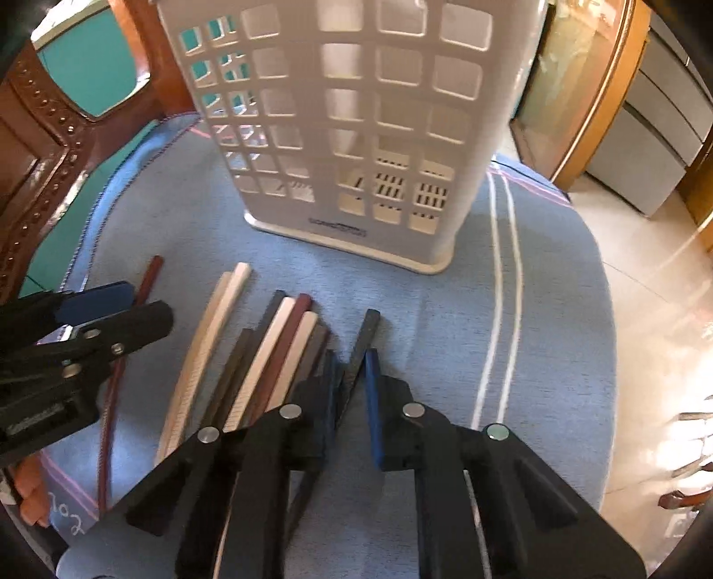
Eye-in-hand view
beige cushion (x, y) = no beige cushion in view
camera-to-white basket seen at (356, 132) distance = 0.092 m
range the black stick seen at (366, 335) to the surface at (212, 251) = 0.108 m
